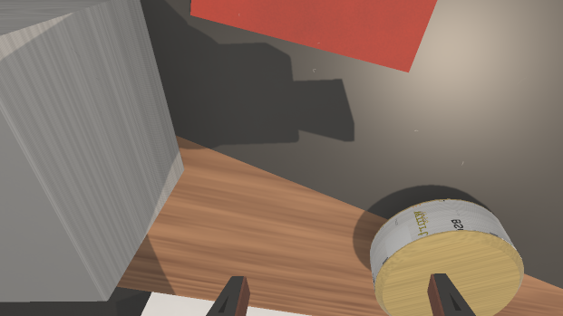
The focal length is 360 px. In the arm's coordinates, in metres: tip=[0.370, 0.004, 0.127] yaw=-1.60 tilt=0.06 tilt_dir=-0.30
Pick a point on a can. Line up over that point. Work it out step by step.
Can: pixel (447, 249)
Going straight down, the gripper lands at: (333, 166)
Offset right in the picture ≈ 0.058 m
Offset up in the picture ≈ -0.031 m
Picture right, in the arm's axes = (cos(yaw), sin(yaw)) = (cos(-1.60), sin(-1.60)) = (-0.029, -1.000)
Picture up, in the arm's axes = (-sin(yaw), cos(yaw)) = (1.000, -0.029)
Move = offset right × picture right + offset up × picture up = 0.058 × (-0.029, -1.000) + (-0.031) × (1.000, -0.029) = (-0.033, -0.057) m
Goal = tip + move = (0.370, 0.004) + (-0.033, -0.057) = (0.337, -0.053) m
Length of the move = √((-0.033)² + (-0.057)²) = 0.066 m
Already lined up (within 0.02 m)? 0.066 ≥ 0.02, so no
